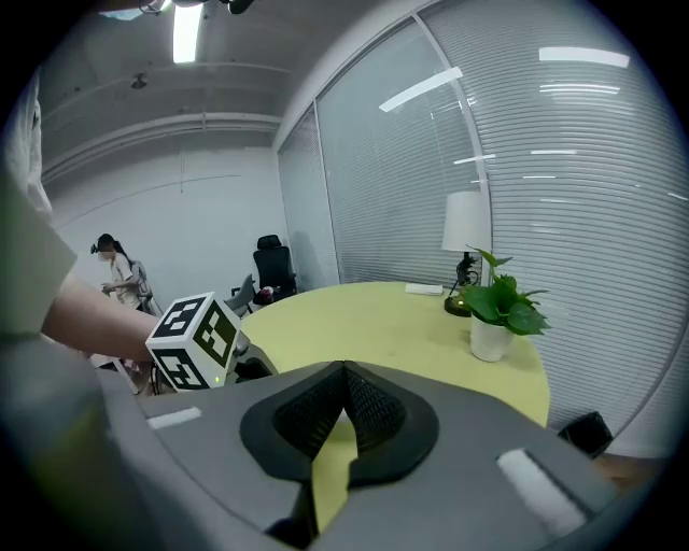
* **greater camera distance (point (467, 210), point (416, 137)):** point (416, 137)
